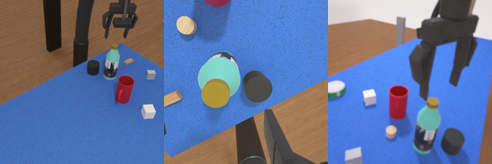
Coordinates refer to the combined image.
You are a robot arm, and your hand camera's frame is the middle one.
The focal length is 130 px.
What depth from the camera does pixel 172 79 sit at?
0.32m

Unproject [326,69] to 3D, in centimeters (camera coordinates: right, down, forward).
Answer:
(20.9, -3.3, 35.2)

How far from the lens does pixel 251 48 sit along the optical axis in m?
0.31

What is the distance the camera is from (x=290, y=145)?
146.2 cm

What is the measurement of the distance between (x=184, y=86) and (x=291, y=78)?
268mm

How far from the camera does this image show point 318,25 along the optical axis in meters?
0.32

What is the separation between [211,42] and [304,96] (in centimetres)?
120.3

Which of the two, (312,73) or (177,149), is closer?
(312,73)

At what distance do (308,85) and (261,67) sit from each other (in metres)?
0.14

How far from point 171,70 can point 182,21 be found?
114 millimetres

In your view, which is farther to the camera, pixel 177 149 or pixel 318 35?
pixel 177 149

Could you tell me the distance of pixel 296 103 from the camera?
1310 mm

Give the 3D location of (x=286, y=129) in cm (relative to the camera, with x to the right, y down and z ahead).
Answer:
(42.0, 49.4, 139.4)

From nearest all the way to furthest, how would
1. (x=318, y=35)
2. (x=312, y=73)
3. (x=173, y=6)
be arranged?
(x=173, y=6)
(x=318, y=35)
(x=312, y=73)

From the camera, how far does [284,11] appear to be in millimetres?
298

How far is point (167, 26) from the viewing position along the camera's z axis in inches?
11.05

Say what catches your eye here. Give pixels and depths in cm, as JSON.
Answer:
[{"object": "bottle", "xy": [217, 86], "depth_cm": 14.1}, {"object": "block", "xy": [169, 98], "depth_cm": 31.3}, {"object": "cylinder", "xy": [257, 86], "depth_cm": 29.0}]

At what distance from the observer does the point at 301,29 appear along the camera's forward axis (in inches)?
12.36
